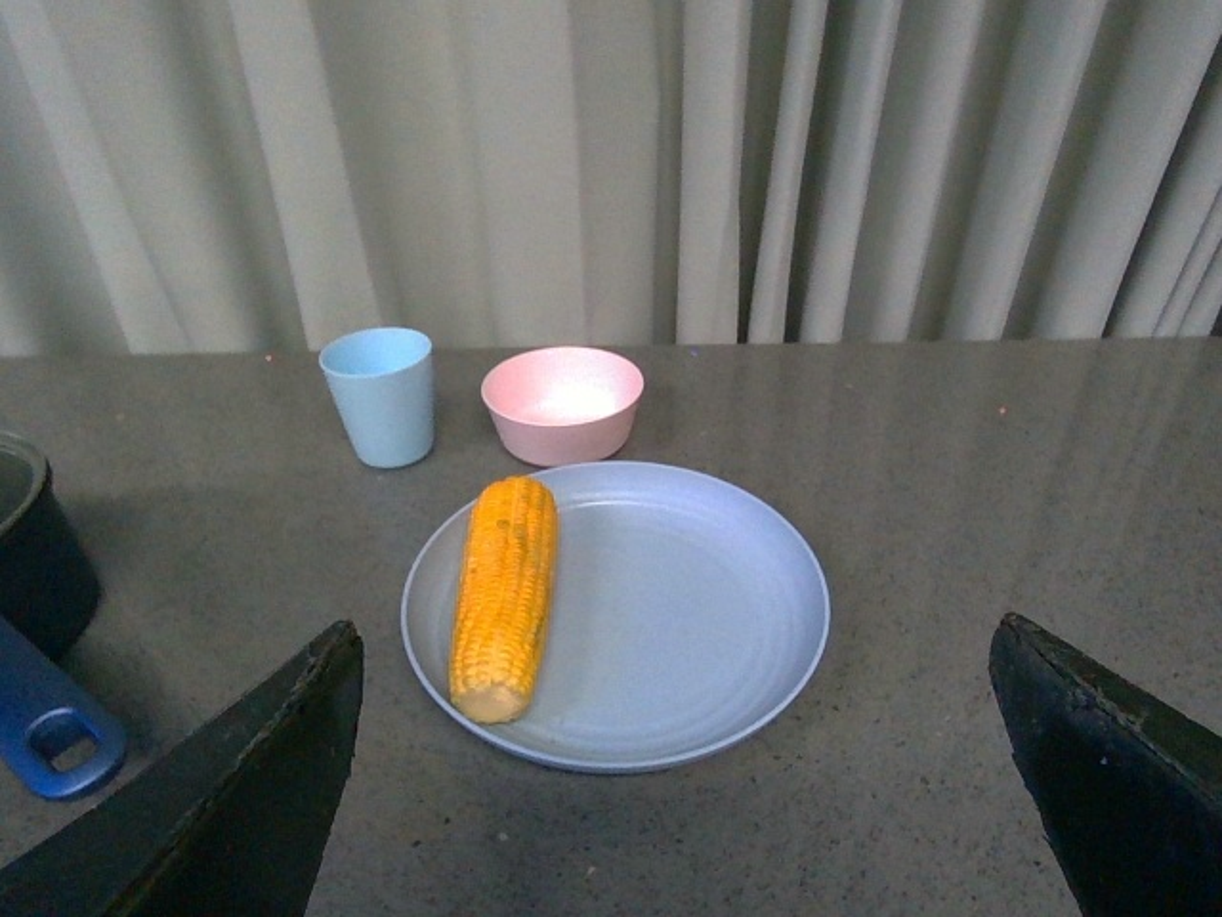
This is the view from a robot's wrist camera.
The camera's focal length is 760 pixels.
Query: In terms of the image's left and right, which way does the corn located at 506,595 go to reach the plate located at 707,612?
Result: right
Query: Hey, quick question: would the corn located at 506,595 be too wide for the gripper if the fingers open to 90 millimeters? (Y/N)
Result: N
